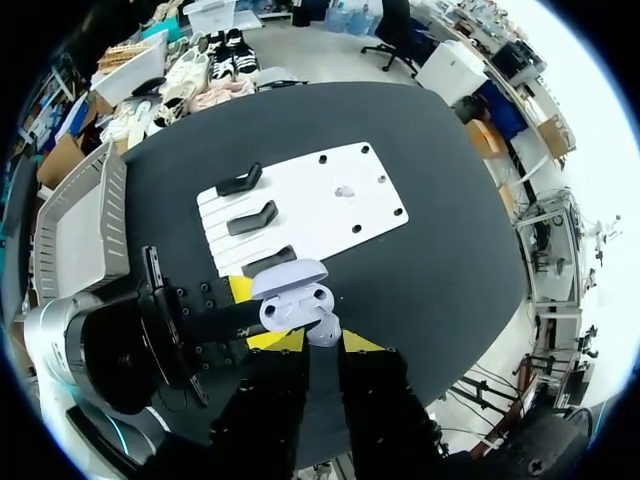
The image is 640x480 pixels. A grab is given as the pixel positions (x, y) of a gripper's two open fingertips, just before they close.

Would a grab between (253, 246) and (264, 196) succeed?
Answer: Yes

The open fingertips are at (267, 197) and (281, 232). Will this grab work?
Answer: Yes

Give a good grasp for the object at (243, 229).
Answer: [[248, 210], [260, 238]]

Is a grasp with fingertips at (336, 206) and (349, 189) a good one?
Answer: Yes

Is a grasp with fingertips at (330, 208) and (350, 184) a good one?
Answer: Yes

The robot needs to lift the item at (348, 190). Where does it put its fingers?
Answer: [[330, 186], [355, 208]]

